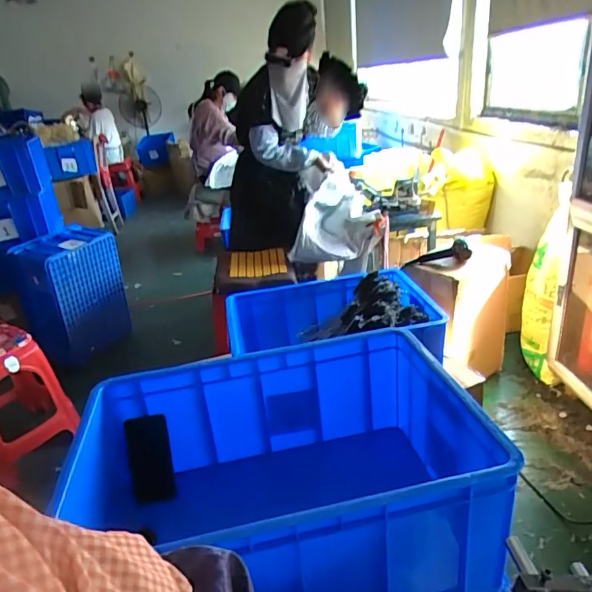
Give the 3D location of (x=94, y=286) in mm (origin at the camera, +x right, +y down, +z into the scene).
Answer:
(-1143, -55, 2663)

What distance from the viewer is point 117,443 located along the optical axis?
92.6 cm

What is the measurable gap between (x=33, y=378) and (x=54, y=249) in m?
0.724

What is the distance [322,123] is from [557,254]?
105.2 centimetres

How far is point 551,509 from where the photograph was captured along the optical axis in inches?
53.28

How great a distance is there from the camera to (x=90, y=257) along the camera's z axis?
2.559 m

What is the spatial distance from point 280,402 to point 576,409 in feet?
4.426

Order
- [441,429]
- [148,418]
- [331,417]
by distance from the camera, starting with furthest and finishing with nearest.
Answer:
1. [331,417]
2. [148,418]
3. [441,429]

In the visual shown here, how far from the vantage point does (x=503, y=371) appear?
203.2 cm

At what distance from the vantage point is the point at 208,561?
337mm

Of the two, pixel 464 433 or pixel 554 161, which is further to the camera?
pixel 554 161

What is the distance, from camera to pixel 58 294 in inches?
95.24

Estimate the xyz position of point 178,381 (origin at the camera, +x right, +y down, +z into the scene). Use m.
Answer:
(-0.230, 0.167, 0.921)

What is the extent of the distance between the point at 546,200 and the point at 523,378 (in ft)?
3.171

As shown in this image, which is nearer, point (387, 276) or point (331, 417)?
point (331, 417)

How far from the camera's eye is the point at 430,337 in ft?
4.368

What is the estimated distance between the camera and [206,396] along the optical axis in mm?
942

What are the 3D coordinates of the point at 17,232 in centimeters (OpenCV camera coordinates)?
(-151.4, -34.3, 256.2)

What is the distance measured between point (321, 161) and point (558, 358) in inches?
46.14

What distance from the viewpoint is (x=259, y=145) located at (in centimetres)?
195.7

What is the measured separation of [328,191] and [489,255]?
0.732 m

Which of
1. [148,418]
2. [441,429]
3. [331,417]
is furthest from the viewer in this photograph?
[331,417]

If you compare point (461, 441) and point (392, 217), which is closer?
point (461, 441)
